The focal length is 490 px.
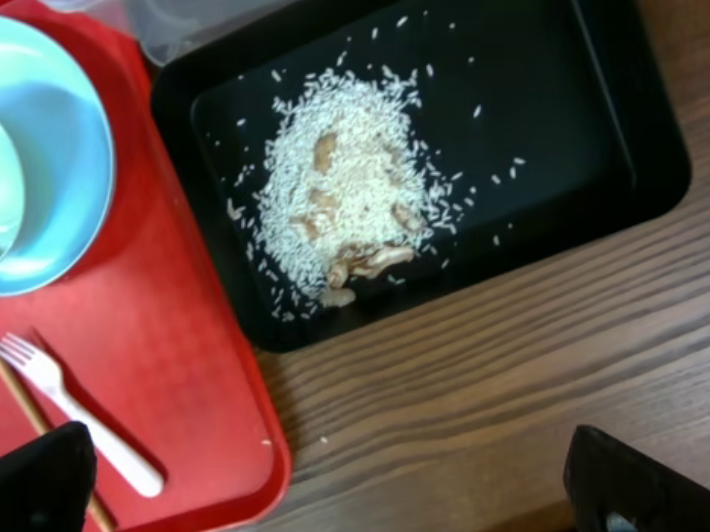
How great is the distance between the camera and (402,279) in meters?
0.326

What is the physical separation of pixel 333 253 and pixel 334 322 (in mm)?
45

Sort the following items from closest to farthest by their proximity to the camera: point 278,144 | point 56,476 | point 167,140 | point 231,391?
point 56,476 → point 167,140 → point 278,144 → point 231,391

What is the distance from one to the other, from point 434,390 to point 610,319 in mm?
122

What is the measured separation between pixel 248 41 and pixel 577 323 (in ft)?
0.888

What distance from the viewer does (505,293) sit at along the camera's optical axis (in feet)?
1.070

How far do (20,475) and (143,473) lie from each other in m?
0.322

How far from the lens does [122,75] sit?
0.322m

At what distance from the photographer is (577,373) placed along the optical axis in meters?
0.329

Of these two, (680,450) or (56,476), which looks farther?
(680,450)

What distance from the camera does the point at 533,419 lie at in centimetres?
33.5

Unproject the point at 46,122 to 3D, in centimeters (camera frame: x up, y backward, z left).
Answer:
(9.9, -32.4, 21.1)

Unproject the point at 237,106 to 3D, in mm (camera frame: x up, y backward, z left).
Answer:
(105, -319, 77)

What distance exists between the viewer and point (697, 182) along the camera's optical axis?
309mm

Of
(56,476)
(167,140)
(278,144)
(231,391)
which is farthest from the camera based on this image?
(231,391)

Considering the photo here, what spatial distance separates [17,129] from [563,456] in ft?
1.424

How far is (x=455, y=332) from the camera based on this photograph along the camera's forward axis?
1.085 ft

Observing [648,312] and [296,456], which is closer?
[648,312]

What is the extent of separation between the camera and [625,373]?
327 millimetres

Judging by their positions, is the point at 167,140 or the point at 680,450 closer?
the point at 167,140

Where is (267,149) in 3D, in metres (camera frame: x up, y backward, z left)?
(0.077, -0.321, 0.058)

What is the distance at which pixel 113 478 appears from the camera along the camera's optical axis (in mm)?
359

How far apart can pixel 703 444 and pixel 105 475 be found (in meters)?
0.418
